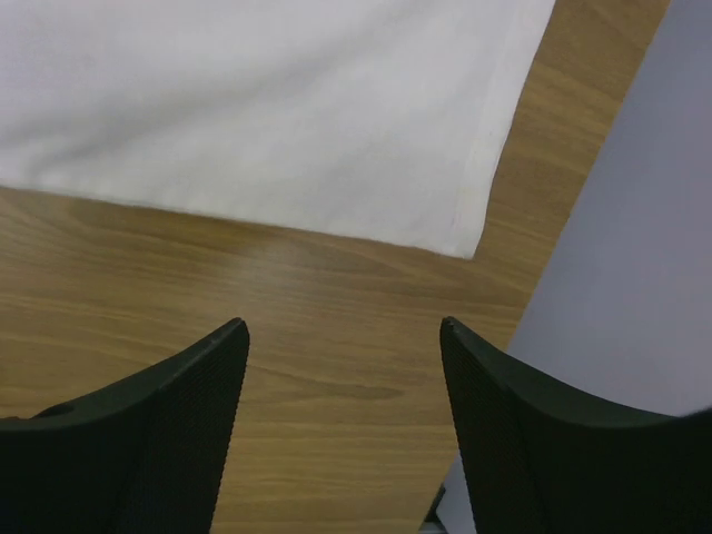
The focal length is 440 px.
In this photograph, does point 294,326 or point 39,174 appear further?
point 294,326

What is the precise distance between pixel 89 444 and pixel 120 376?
0.17 m

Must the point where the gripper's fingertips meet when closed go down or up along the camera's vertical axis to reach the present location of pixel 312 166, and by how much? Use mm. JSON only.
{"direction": "up", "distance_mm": 67}

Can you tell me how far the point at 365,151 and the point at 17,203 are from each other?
14.5cm

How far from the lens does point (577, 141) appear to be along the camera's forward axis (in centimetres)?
23.9

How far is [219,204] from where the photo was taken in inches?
7.64

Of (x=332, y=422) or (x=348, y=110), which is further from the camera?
(x=332, y=422)

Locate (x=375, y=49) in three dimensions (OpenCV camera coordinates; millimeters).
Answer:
(7, -96, 190)

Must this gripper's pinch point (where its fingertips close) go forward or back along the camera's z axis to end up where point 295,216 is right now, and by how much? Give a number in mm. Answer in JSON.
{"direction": "forward", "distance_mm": 58}

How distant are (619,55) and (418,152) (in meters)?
0.12

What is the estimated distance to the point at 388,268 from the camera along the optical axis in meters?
0.23

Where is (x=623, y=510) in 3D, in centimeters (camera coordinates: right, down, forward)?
(3.1, 2.8, 5.1)

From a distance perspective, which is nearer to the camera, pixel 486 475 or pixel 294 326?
pixel 486 475

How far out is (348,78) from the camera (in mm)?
192

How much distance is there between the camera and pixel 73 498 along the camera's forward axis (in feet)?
0.20

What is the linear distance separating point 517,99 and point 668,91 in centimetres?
11.0

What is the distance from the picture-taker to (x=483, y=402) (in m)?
0.10

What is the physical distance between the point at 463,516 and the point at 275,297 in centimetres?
24.6

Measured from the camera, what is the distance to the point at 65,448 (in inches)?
2.27

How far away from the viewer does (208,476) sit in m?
0.11

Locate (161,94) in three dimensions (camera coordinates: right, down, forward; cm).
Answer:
(-7.8, -7.0, 17.2)

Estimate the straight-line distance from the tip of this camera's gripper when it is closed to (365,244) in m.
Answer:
0.08

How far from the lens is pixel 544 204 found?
248mm

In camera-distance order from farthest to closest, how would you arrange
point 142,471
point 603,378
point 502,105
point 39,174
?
point 603,378
point 502,105
point 39,174
point 142,471

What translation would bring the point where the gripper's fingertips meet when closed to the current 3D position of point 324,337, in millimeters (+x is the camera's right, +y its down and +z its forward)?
(-13, 17, 87)

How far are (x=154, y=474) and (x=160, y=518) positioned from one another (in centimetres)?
1.0

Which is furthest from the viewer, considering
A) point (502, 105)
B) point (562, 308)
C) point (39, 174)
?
point (562, 308)
